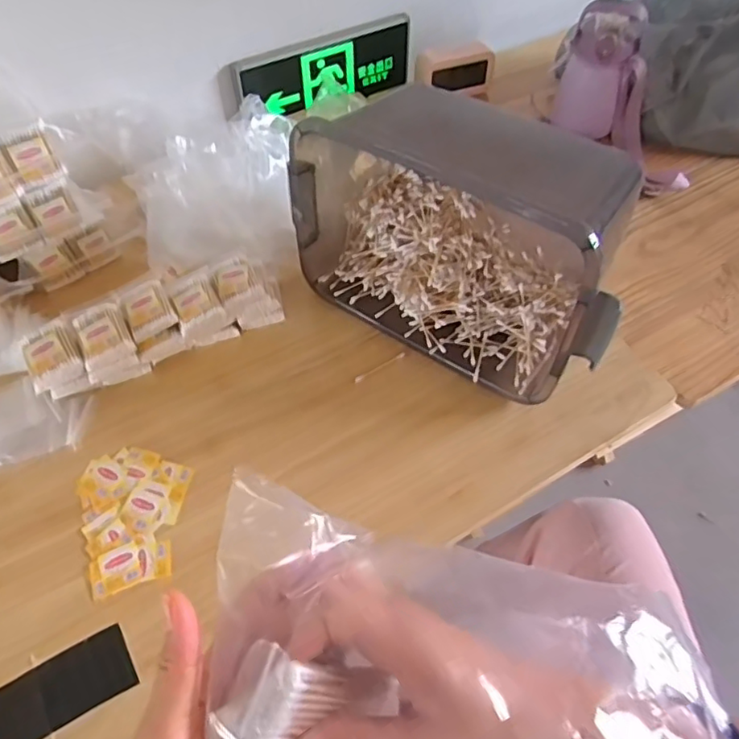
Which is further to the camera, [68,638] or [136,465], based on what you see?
[136,465]

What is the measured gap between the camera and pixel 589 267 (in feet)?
1.718

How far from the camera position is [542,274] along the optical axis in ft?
2.513

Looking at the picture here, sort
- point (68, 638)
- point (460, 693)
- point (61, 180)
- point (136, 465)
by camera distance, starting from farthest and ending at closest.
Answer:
point (61, 180), point (136, 465), point (68, 638), point (460, 693)

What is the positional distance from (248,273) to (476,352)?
0.992ft

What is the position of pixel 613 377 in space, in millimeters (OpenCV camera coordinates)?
(295, 9, 714)

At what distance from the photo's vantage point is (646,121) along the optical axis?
1.007m

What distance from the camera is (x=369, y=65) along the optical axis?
1107 millimetres

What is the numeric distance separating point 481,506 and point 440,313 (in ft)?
0.823

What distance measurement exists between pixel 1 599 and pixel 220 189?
0.549 m

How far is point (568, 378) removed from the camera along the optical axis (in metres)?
0.707

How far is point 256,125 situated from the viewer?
0.862m

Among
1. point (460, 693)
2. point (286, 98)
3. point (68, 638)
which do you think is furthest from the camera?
point (286, 98)

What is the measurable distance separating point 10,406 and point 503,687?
2.205 feet

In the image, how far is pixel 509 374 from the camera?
2.330ft

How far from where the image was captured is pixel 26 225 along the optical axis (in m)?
0.742

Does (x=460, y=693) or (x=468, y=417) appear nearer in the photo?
(x=460, y=693)

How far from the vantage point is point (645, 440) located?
1.175 meters

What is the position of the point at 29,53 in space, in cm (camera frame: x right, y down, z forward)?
(-50.9, -47.2, 88.0)

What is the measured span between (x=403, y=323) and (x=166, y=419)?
0.318m

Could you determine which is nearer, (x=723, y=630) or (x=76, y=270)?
(x=76, y=270)

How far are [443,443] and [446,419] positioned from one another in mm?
28

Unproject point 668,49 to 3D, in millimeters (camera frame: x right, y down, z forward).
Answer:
(536, -574, 1054)
